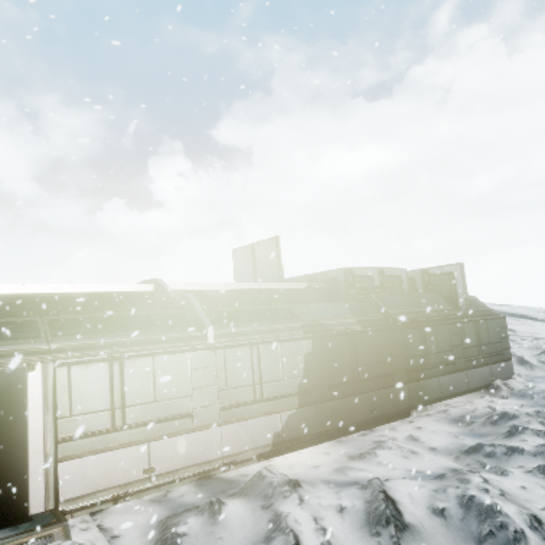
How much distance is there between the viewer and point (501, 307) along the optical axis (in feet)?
190

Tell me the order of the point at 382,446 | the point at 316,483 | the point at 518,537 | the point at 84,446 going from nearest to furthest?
the point at 518,537 → the point at 84,446 → the point at 316,483 → the point at 382,446

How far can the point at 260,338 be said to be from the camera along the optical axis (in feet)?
40.0

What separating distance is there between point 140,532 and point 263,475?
2403 mm

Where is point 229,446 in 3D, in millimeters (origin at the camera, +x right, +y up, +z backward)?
(-1042, -4089, -10828)

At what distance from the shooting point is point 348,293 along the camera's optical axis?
17238 millimetres

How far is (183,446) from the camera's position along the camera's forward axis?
397 inches

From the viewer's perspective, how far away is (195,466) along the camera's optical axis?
1020 centimetres

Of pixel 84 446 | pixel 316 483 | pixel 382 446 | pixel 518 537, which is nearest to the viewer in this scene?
pixel 518 537

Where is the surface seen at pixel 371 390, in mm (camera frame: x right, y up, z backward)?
(2901, -3570, -14203)

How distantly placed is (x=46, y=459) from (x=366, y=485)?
6044 mm

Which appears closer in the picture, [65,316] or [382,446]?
[65,316]

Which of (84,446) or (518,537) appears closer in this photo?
(518,537)

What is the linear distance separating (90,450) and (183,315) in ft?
26.8

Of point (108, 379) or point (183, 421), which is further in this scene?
point (183, 421)

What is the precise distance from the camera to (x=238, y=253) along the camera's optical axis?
891 inches

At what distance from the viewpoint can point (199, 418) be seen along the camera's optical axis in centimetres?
1042

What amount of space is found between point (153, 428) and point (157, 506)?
1.49 meters

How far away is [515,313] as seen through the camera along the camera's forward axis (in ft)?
163

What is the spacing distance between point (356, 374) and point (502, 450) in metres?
4.05

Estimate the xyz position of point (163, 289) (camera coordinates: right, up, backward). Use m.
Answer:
(-3.17, -0.51, -13.04)

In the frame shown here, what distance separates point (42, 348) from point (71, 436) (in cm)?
181

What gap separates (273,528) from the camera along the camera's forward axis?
7.58 meters
